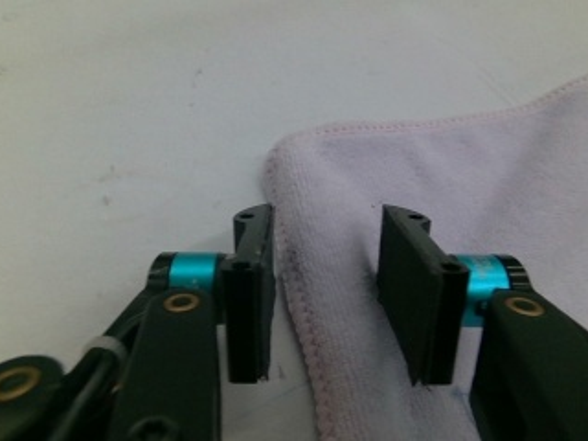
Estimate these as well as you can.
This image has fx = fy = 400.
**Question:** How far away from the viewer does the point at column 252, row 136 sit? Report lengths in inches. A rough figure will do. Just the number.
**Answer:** 5

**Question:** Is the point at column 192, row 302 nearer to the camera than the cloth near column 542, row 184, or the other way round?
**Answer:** point at column 192, row 302

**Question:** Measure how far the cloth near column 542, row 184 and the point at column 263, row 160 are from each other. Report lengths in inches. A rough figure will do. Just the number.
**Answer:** 4

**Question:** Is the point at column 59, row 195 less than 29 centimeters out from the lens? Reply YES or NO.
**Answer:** YES

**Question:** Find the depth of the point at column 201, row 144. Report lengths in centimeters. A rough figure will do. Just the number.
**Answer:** 13

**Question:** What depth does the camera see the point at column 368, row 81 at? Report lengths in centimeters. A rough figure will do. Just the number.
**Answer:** 16

